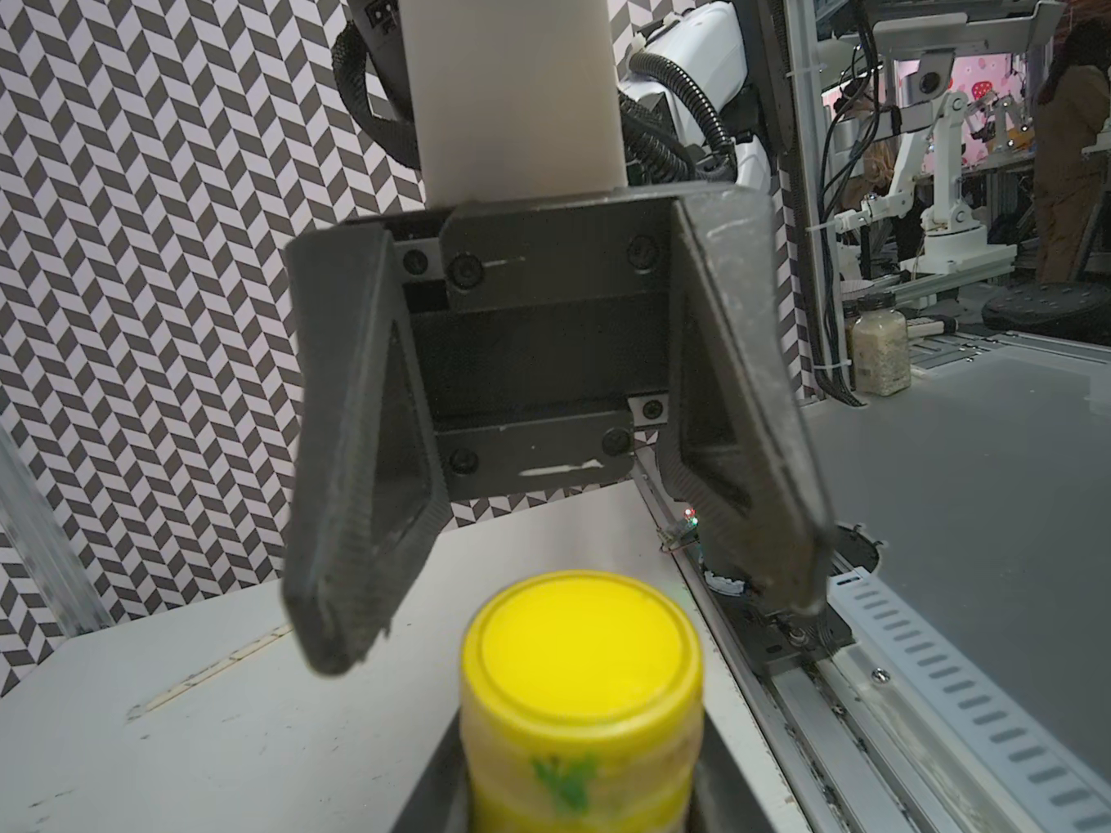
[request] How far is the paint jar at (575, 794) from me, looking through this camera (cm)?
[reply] around 6.2 centimeters
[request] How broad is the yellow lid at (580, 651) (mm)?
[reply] around 31 millimeters
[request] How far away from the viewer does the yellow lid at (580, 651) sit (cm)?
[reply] around 7.2 centimeters
